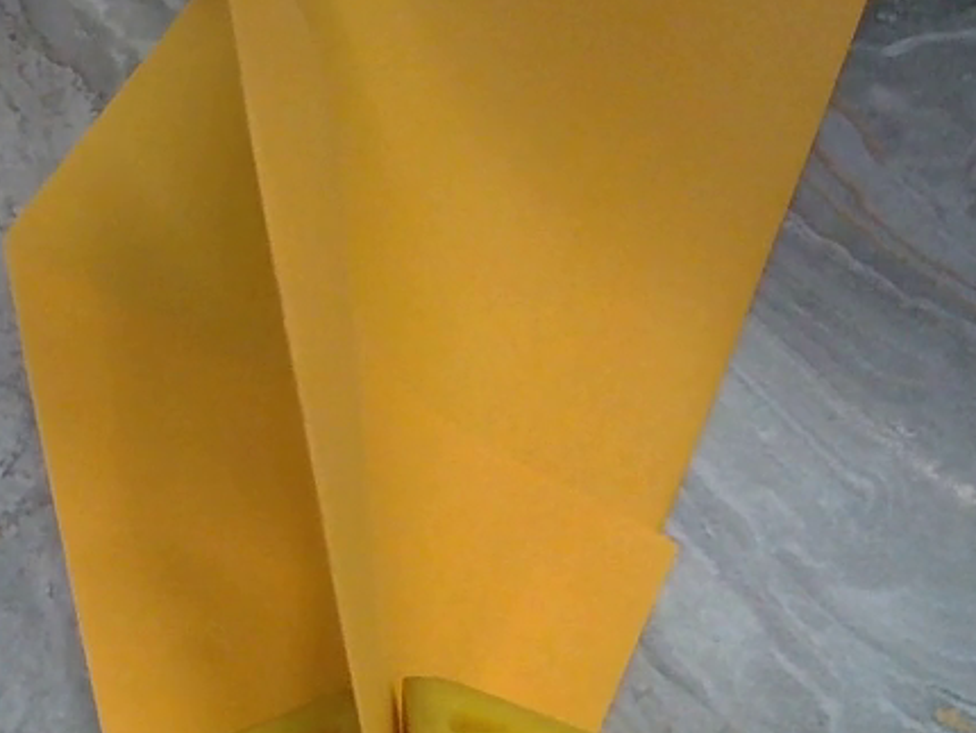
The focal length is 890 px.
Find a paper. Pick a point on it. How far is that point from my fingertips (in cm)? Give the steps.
Where the fingertips would meet: pixel (396, 726), depth ≈ 9.3 cm
Paper: pixel (507, 96), depth ≈ 13.0 cm
Ahead = object depth - fingertip depth = 13.0 - 9.3 = 3.7 cm
Right of the fingertips ≈ 1.7 cm
Down from the fingertips ≈ -7.9 cm
Total distance = √(ahead² + right² + down²) = √(3.7² + 1.7² + (-7.9)²) = 8.9 cm
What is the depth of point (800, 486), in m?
0.110
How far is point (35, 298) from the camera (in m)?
0.125
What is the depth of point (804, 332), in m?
0.117
